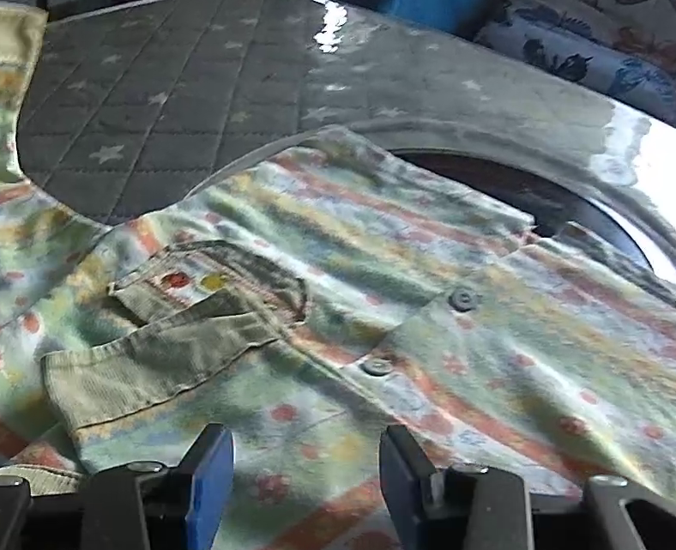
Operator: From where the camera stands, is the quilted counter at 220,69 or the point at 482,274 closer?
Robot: the point at 482,274
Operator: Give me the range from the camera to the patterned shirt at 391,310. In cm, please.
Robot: 30.7 cm
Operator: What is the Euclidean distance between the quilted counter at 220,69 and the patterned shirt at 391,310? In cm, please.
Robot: 34.3 cm
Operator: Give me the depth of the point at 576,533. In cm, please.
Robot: 8.2 cm
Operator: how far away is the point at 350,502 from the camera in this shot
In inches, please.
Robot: 7.8 in
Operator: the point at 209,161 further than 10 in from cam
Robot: yes
